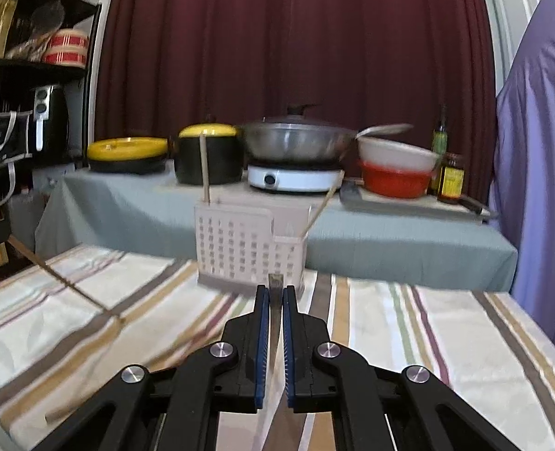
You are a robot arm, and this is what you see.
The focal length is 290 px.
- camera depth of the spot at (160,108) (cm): 115.1
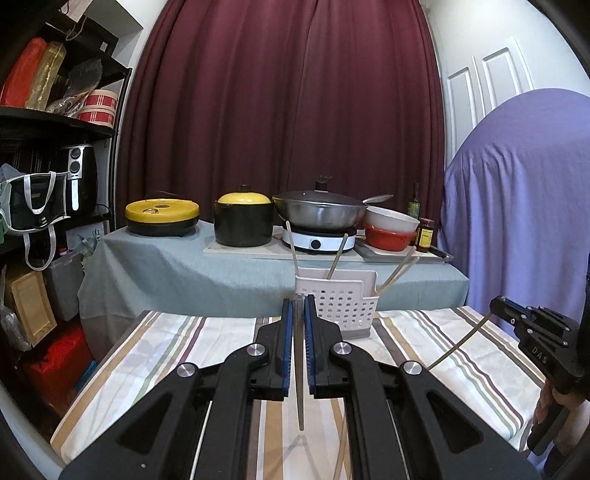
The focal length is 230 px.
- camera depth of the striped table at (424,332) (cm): 49.0
